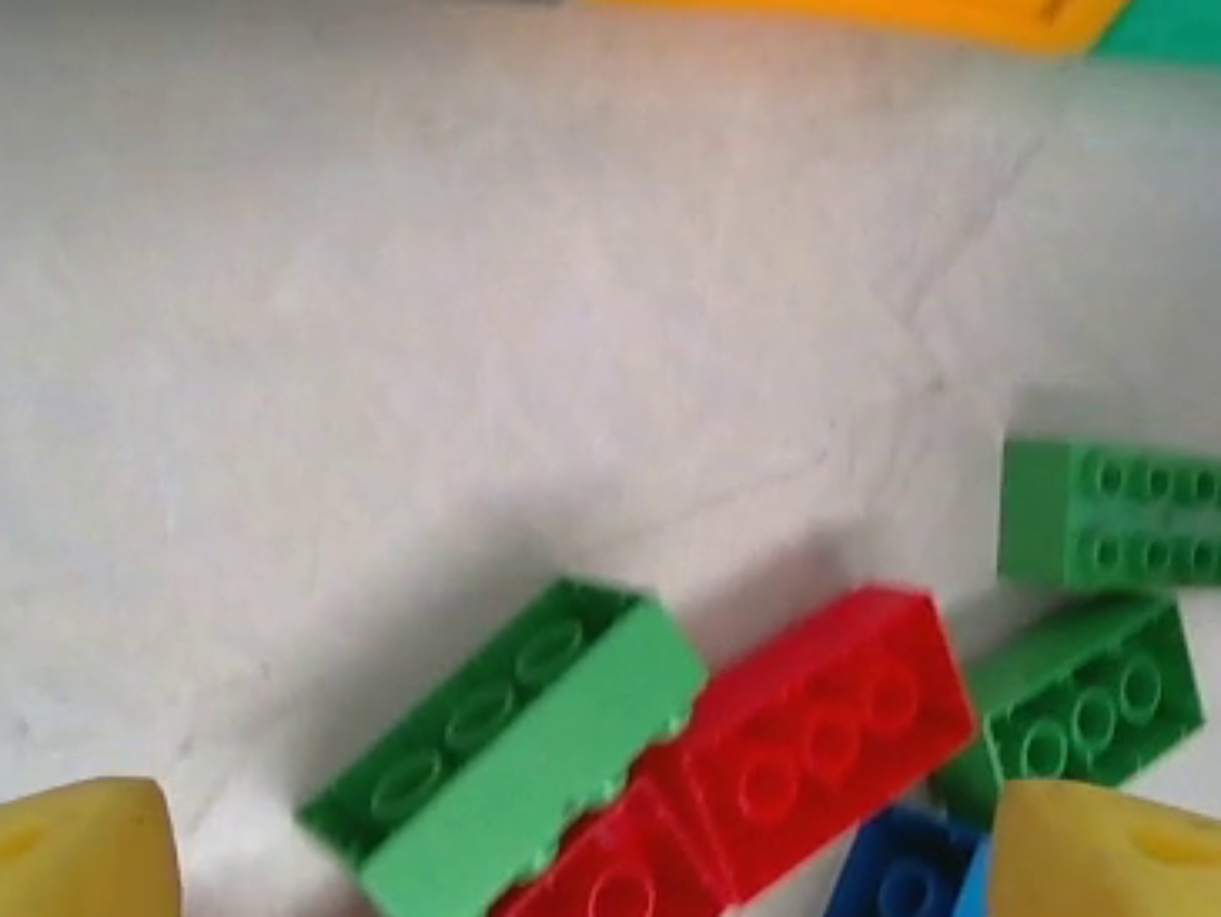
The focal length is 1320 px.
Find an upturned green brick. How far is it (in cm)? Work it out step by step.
Position in the image: (506, 761)
Opposite edges: (364, 894), (671, 614)
Apparent span = √((671 − 364)² + (894 − 614)²) = 416 px
True span ≈ 6.4 cm
Distance = focal length × true span / apparent span = 1320 × 6.4 / 416 = 20.3 cm
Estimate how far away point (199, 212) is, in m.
0.212
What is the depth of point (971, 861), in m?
0.246
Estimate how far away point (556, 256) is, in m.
0.244
